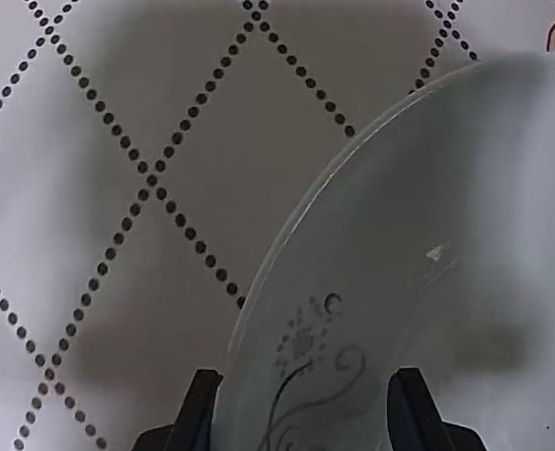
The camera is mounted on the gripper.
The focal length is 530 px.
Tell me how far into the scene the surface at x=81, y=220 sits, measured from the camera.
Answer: about 0.181 metres
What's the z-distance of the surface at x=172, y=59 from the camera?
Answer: about 0.195 metres
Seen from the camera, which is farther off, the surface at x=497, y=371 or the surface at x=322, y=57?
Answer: the surface at x=322, y=57
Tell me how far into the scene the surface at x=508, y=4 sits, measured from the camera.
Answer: about 0.221 metres
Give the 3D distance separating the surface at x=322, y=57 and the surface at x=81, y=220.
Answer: about 0.111 metres
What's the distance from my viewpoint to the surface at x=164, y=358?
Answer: about 0.177 metres
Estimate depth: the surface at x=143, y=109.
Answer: about 0.190 metres
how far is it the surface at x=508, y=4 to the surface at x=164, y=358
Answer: about 0.217 metres
